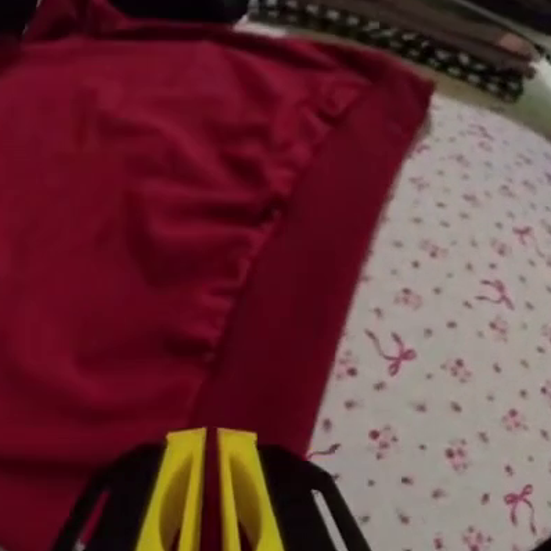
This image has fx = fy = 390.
depth reading for the surface at 245,227 (centimetres) = 27.7
the surface at 54,144 distance from lens (centimetres) = 34.0
farther target (the surface at 80,346, the surface at 244,187) = surface at 244,187
the surface at 510,242 camera depth (centimetres) = 32.0
